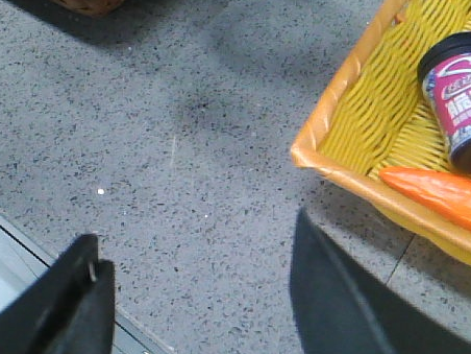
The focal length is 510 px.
- Where the yellow basket @ x=371, y=122 is the reference, is the pink label right or left of it in the photo?
- Right.
- Does forward motion of 10 cm put the gripper's fingertips on the far side of the point level with the yellow basket @ x=371, y=122? True or false?
- False.
